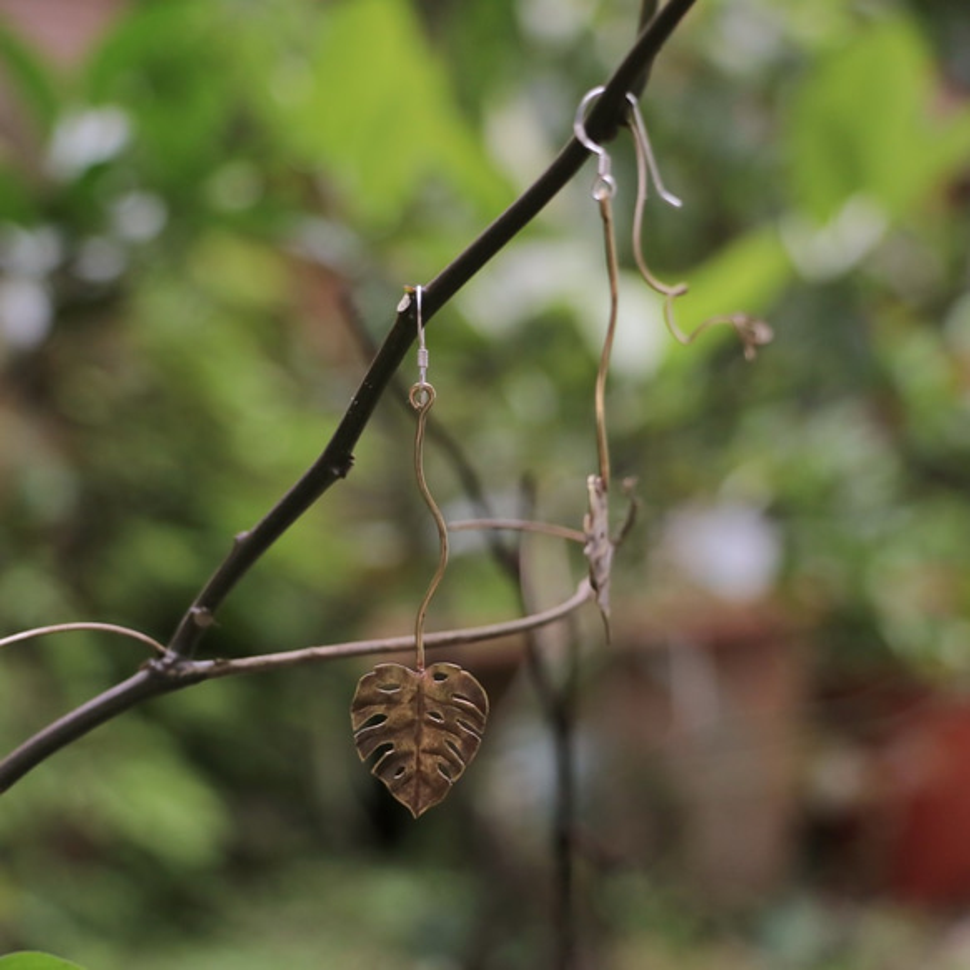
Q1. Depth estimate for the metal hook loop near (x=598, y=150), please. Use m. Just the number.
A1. 0.248

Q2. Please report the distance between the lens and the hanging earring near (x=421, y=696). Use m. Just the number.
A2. 0.255

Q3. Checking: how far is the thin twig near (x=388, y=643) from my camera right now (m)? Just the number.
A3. 0.264

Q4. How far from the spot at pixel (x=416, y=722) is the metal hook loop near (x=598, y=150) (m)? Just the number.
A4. 0.084

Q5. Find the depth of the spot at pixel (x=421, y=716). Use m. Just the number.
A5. 0.254

